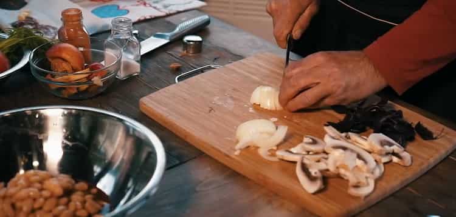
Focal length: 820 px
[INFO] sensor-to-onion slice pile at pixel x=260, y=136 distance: 1.15 m
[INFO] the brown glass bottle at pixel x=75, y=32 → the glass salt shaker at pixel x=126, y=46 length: 0.09 m
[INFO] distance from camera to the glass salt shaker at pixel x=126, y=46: 1.37 m
